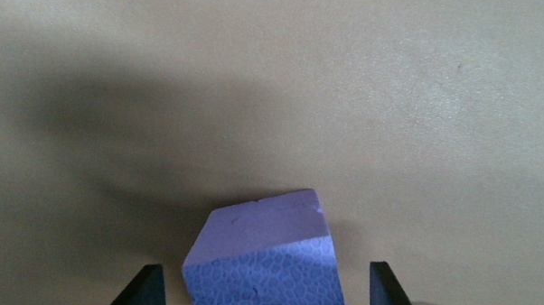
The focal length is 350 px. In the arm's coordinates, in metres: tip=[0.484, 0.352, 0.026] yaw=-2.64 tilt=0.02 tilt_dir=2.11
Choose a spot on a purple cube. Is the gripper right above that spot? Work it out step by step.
Purple cube: pixel (262, 280)
Going straight down, the gripper lands at: (268, 268)
Offset right in the image ≈ 0.000 m
Offset up in the image ≈ 0.012 m, after correcting for the viewing angle (in raw pixels, the point is below the landing spot)
Image right, in the arm's axes = (cos(yaw), sin(yaw)) = (cos(-2.64), sin(-2.64)) = (-0.877, -0.481)
Image up, in the arm's axes = (-sin(yaw), cos(yaw)) = (0.481, -0.877)
Move = offset right · image right + offset up · image up = 0.000 · (-0.877, -0.481) + 0.012 · (0.481, -0.877) = (0.006, -0.011) m
Target = tip + move = (0.484, 0.352) + (0.006, -0.011) = (0.490, 0.341) m
Distance to move = √(0.006² + (-0.011)²) = 0.013 m
Lined up (within 0.02 m)? 0.013 < 0.02, so yes
